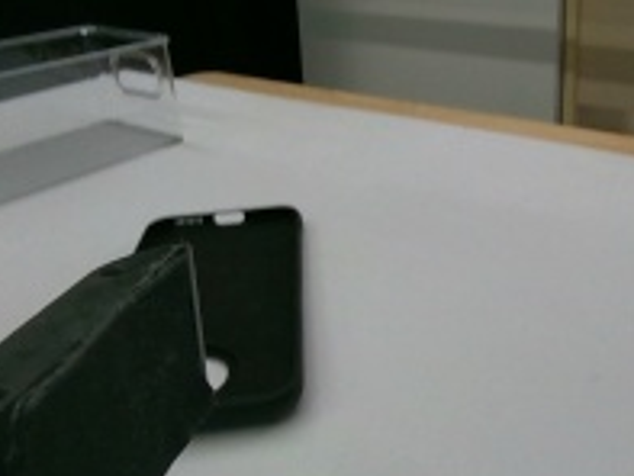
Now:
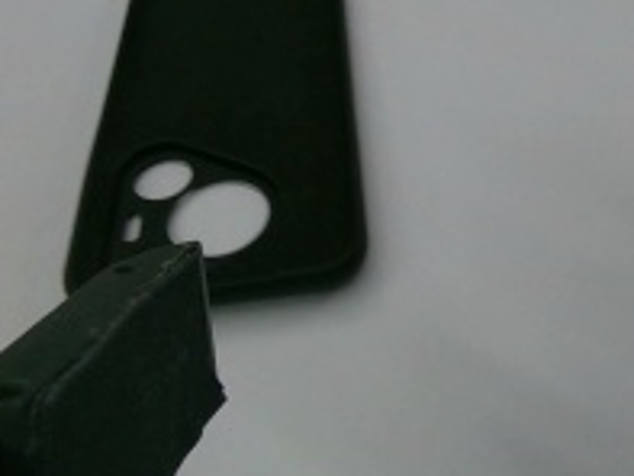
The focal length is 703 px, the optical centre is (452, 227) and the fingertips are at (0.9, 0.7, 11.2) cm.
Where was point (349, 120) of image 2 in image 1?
[299, 314]
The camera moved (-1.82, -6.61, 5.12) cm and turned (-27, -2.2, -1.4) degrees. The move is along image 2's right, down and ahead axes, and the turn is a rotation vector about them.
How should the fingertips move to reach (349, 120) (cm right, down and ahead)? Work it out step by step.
Same point in image 1: (299, 314)
Lens distortion: small
With the camera's turn undone = (299, 314) rotated by (27, 2.2, 1.4) degrees = (322, -31)
Disparity in y = -31 - 120 = -151 px
Pixels from centre = -31 - 227 = -258 px
Depth = (focal length · move down - pixels from centre · move ahead) / disparity = (703 · (-6.61) - (-258) · 5.12) / (-151) = (-4646.83 - (-1320.96)) / (-151) = -3325.87 / (-151) = 22.0 cm
Right of the camera = (x - centre x) · depth / focal length = (349 - 452) · 22.0 / 703 = -3.2 cm
Down from the camera = (y - centre y) · depth / focal length = (120 - 227) · 22.0 / 703 = -3.3 cm
From the fingertips = (right, down, depth) - fingertips = (-3.2, -3.3, 22.0) - (0.9, 0.7, 11.2) = (-4.1, -4.0, 10.8) cm
Between the fingers? no
